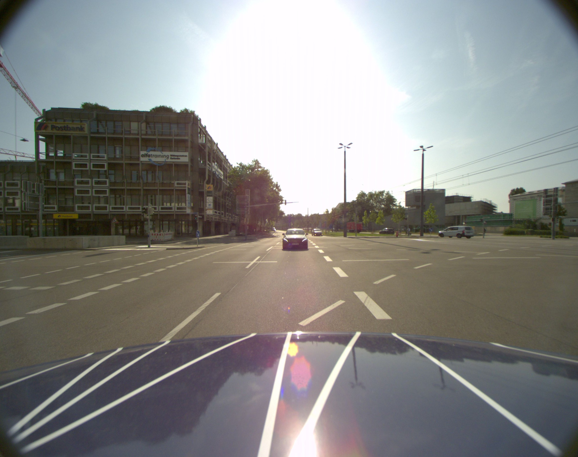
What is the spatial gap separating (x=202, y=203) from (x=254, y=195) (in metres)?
10.1

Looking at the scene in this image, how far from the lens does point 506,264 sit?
8.23 metres

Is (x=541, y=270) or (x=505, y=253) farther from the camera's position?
(x=505, y=253)

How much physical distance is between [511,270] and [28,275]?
708 inches

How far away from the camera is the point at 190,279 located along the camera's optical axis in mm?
6887

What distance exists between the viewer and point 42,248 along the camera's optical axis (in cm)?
1433

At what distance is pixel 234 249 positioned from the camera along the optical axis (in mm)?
15752

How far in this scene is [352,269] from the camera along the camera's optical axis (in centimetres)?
801

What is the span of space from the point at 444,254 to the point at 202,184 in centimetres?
3432

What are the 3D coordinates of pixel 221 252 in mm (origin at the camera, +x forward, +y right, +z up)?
(13910, -4669, -1454)

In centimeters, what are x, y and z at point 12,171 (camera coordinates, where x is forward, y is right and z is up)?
(3413, -4672, 1001)

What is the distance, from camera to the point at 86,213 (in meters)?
31.8

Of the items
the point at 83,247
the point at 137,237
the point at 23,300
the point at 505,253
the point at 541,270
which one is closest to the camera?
the point at 23,300

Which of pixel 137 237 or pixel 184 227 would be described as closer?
pixel 137 237

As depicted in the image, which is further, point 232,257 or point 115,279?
point 232,257

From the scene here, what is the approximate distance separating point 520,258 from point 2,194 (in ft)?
214

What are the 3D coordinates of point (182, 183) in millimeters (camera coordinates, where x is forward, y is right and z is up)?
(33708, -17958, 7756)

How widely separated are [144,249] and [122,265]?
7.43 m

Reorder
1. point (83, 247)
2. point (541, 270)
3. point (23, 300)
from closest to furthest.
point (23, 300), point (541, 270), point (83, 247)

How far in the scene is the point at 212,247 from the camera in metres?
17.9

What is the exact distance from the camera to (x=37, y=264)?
9.78 m

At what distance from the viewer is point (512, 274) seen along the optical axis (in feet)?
22.3

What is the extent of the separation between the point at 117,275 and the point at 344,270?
856 centimetres
